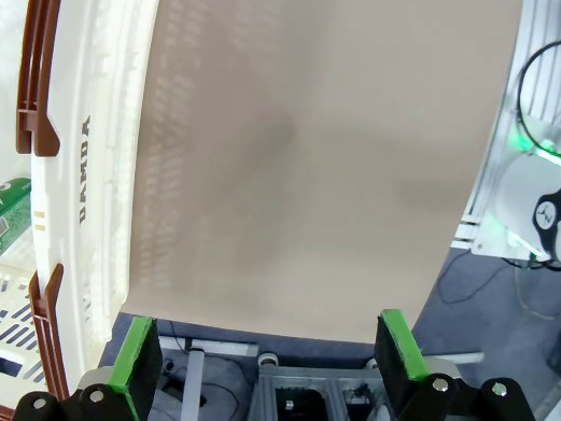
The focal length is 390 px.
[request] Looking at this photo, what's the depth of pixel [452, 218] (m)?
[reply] ~0.414 m
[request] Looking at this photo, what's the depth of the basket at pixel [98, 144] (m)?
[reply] ~0.248 m
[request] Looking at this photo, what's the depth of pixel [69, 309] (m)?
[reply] ~0.214 m
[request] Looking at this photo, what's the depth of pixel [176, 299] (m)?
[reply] ~0.423 m
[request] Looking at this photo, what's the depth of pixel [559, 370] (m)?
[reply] ~1.996 m
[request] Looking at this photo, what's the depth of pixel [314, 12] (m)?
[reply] ~0.320 m
